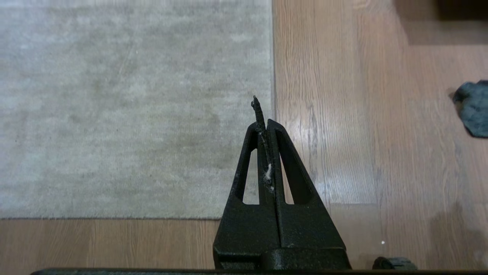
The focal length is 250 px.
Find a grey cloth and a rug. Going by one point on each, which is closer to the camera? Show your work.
Grey cloth: at (470, 96), depth ≈ 68.3 cm
Rug: at (132, 75), depth ≈ 75.2 cm
Compare the depths: 68.3 < 75.2
Closer: grey cloth
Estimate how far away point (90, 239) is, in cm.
64.8
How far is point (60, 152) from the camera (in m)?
0.700
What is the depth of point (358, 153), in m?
0.689
